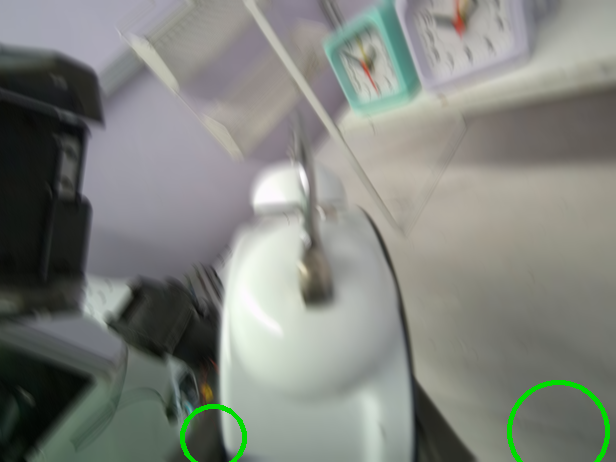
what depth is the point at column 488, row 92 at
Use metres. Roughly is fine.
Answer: Around 0.15 metres.
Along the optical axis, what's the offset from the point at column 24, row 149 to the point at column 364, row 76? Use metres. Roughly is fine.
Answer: Around 0.05 metres deeper.
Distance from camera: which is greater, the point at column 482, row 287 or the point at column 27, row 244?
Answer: The point at column 482, row 287 is further.
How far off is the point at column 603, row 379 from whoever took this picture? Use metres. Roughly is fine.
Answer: 0.17 metres from the camera.
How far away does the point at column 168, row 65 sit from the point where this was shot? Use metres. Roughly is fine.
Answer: About 0.49 metres from the camera.
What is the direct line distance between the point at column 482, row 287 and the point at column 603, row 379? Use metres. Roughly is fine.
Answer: Approximately 0.09 metres.
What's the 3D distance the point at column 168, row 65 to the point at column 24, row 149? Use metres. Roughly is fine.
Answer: Looks like 0.40 metres.
